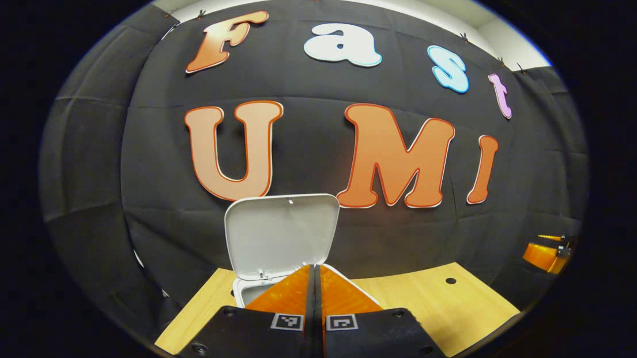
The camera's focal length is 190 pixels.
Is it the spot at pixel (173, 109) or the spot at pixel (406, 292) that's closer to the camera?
The spot at pixel (173, 109).
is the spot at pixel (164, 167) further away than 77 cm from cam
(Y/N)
N.
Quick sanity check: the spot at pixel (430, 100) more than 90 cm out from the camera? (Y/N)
N.
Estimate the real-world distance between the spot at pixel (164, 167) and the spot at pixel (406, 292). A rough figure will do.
Around 100 cm.
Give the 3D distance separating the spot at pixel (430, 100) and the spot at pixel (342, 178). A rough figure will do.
Around 42 cm.
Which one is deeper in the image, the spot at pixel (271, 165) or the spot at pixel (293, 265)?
The spot at pixel (271, 165).
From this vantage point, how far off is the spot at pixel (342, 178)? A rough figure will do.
Around 49 cm.
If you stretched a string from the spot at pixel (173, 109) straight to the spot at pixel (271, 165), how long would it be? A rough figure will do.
Around 41 cm.
